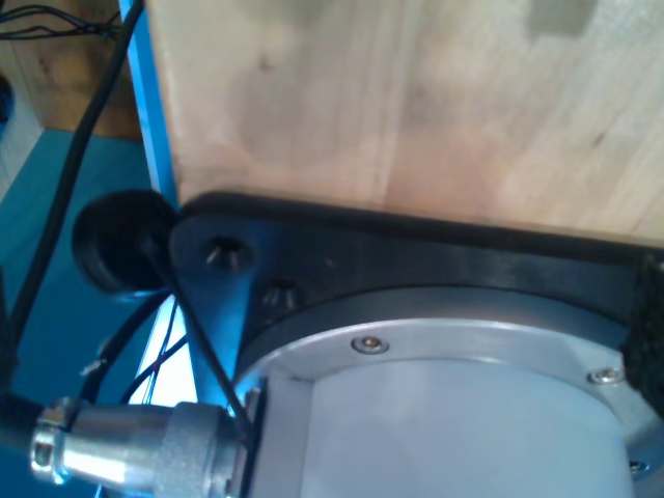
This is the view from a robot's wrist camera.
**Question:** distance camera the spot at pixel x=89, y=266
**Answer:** 13.5 cm

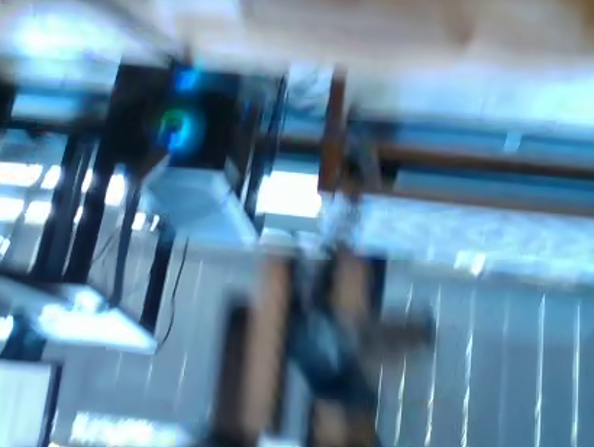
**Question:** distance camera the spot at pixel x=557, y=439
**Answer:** 267.2 cm

